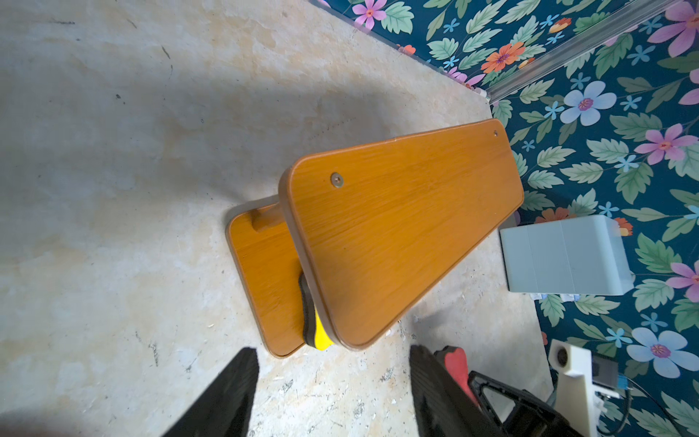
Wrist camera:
the point at x=110, y=300 observed depth - 18 centimeters
the point at x=295, y=347 distance from lens - 24 centimeters
the point at x=331, y=44 z distance from camera - 36 centimeters
nearer to lens (the point at x=560, y=81 / the point at x=305, y=368) - The point at x=305, y=368
